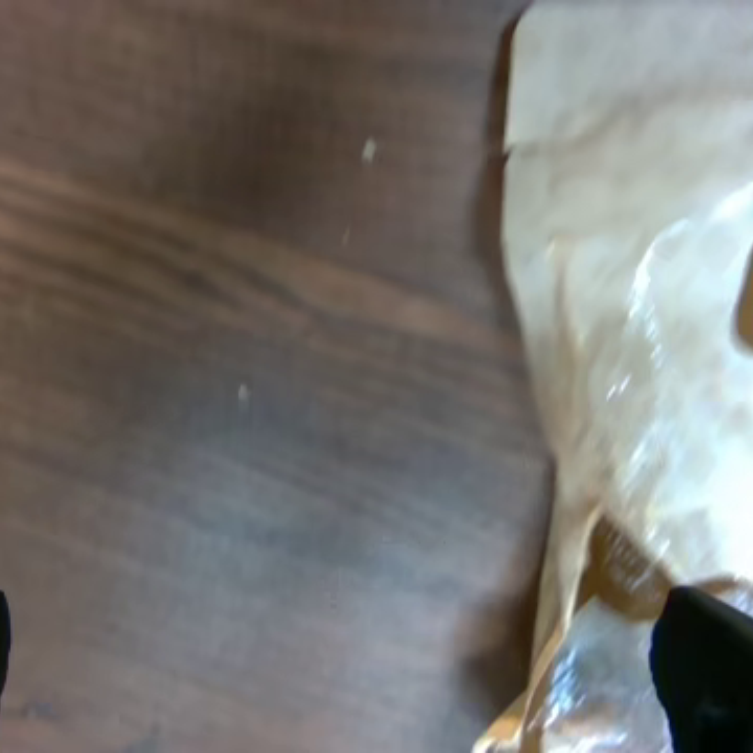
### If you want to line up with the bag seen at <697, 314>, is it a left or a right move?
right

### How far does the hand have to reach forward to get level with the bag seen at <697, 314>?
about 0.042 meters

